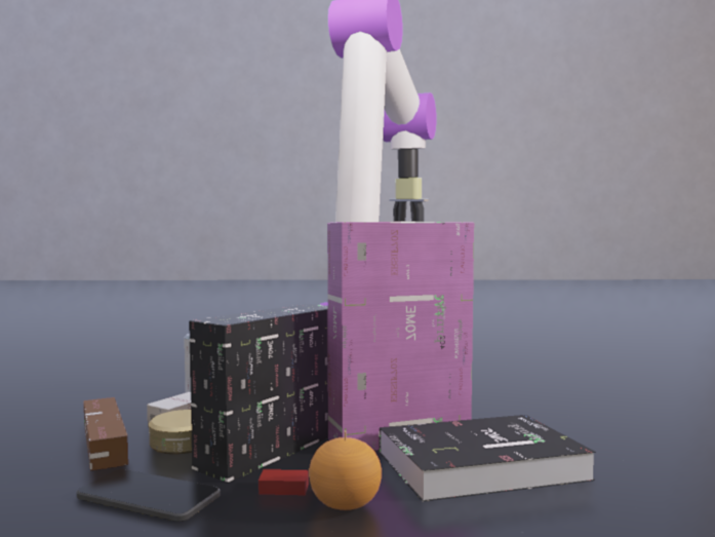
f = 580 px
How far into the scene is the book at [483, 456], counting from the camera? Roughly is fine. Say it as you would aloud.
sixty-five centimetres
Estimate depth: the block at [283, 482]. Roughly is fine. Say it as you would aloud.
sixty-two centimetres
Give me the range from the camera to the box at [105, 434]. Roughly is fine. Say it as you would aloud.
seventy centimetres
